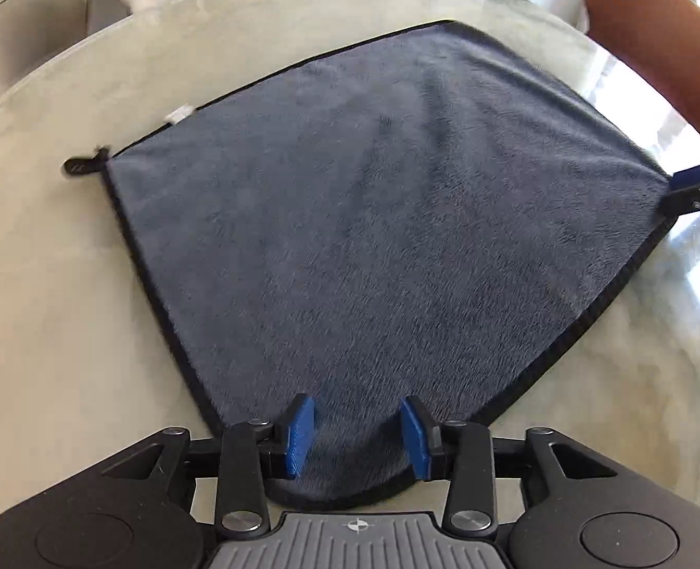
Q: How far does the camera sit from the marble table located at [42, 328]? Answer in mm. Roughly is fine.
A: 191 mm from the camera.
Q: Compared with the white label, is pixel [257, 371] closer to the camera?
A: yes
Q: How far into the scene is pixel [287, 117], counting from the camera? Answer in mm. Roughly is fine.
A: Depth: 256 mm.
Q: What is the direct line distance between pixel [511, 277] and the grey-blue towel located at [381, 224]? Answer in mm. Roughly is fine.
A: Looks like 77 mm.
